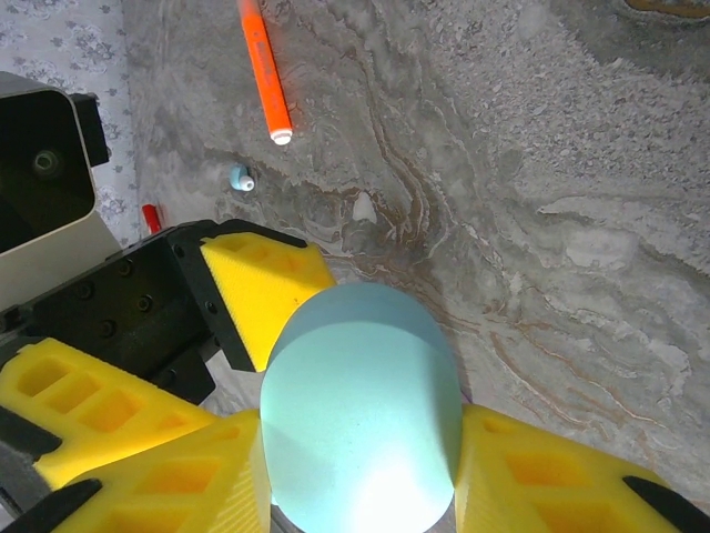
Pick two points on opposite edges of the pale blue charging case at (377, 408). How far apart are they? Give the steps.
Physical size: about 3.8 cm
Endpoints: (261, 408), (460, 408)
Apparent size = 460 - 261 = 199 px
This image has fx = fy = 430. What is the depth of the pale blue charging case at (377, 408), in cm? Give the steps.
Distance = focal length * physical size / apparent size = 430 * 3.8 / 199 = 8.2 cm
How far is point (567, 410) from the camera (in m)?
0.18
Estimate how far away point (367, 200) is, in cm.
25.6
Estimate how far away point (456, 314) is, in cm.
21.6
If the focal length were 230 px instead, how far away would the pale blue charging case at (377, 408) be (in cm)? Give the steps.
Distance = focal length * physical size / apparent size = 230 * 3.8 / 199 = 4.4 cm
